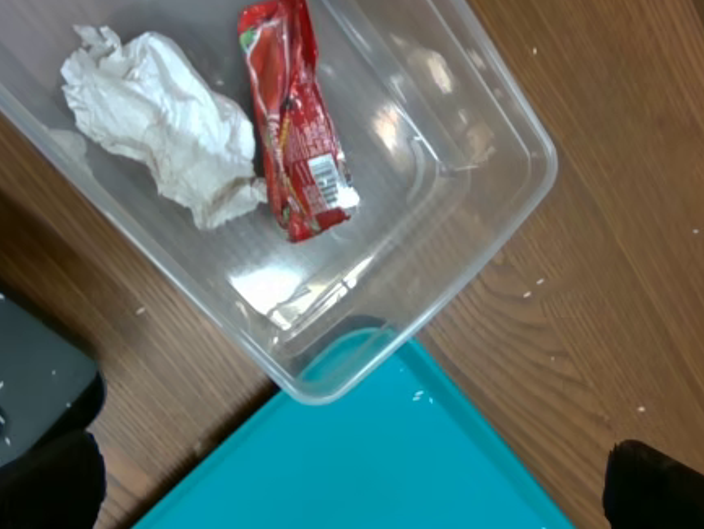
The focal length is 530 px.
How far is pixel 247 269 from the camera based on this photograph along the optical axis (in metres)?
0.336

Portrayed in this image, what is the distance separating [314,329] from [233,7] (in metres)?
0.205

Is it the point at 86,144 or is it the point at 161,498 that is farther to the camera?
the point at 161,498

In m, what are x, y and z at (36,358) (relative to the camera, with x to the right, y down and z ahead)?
(-0.183, 0.055, 0.305)

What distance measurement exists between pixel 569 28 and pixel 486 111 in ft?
0.540

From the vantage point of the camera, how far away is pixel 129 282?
0.318m

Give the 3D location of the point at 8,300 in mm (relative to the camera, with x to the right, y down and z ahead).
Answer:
(-192, 20, 294)

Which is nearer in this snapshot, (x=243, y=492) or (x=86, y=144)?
(x=86, y=144)

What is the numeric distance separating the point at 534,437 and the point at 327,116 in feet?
0.979

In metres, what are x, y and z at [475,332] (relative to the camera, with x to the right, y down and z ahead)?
(0.093, 0.051, 0.394)

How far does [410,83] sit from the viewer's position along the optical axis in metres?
0.344

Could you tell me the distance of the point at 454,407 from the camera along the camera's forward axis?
385mm

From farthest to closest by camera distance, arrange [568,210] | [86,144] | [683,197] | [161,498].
1. [683,197]
2. [568,210]
3. [161,498]
4. [86,144]

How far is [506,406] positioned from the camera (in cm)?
41.0

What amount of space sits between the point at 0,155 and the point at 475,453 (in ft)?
1.219

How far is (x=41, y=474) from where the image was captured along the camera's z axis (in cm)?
7.7

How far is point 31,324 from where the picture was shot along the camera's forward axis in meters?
0.301

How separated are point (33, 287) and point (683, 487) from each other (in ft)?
1.068

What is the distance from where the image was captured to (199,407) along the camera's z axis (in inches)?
13.35

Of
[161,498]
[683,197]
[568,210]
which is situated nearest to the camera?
[161,498]

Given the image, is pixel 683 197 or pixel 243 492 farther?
pixel 683 197

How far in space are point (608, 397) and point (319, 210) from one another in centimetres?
30.4

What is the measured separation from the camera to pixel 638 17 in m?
0.409
